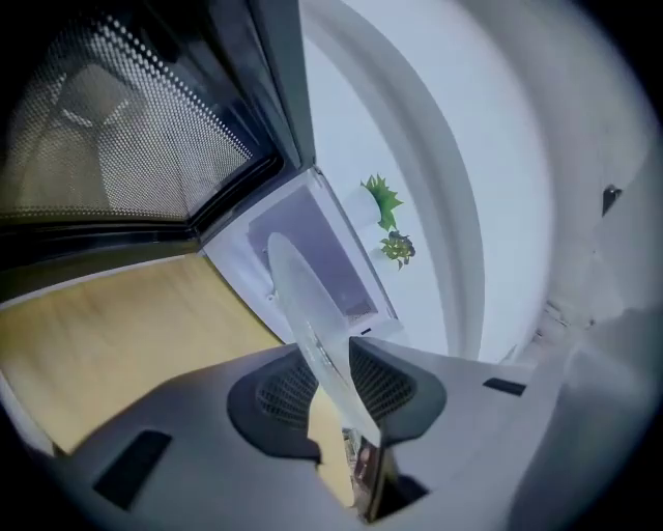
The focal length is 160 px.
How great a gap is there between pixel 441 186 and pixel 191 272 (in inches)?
33.02

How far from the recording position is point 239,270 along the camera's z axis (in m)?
0.26

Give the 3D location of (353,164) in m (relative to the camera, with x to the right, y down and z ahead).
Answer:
(0.075, -0.360, 0.496)

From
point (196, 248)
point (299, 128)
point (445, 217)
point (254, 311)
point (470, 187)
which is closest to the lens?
point (299, 128)

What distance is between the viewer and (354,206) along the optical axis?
0.37m

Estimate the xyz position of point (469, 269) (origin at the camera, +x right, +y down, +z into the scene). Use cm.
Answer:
(66.8, 1.7, 61.9)

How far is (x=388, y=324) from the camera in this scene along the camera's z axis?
0.32 m

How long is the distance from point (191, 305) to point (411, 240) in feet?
2.34

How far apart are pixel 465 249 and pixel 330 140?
0.73 m

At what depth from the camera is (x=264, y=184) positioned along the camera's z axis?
0.17 m

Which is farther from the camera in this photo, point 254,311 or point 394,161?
point 394,161

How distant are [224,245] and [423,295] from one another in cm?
81.7

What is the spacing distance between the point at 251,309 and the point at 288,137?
297 millimetres

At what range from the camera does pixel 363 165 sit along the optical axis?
500mm

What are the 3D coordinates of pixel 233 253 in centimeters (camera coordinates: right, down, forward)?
(-17.4, -2.1, 24.9)

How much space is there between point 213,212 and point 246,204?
1.78 inches

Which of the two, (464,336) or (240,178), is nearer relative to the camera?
(240,178)

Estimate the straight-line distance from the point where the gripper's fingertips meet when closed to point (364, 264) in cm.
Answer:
17.9

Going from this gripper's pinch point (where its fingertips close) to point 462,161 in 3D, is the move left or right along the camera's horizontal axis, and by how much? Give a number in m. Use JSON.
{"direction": "right", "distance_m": 0.434}

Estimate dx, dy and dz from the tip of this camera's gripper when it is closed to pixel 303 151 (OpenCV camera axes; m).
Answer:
(-0.041, -0.181, 0.042)

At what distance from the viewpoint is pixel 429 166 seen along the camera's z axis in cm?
52.3

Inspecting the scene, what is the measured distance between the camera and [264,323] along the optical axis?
12.11 inches

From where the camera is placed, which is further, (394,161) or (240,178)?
(394,161)

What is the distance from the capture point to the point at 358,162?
0.49 meters

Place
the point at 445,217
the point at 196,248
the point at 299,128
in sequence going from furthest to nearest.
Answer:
1. the point at 445,217
2. the point at 196,248
3. the point at 299,128

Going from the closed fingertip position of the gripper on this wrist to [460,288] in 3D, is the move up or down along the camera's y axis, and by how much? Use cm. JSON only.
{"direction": "down", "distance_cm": 7.9}

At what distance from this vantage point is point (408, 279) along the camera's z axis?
2.200 feet
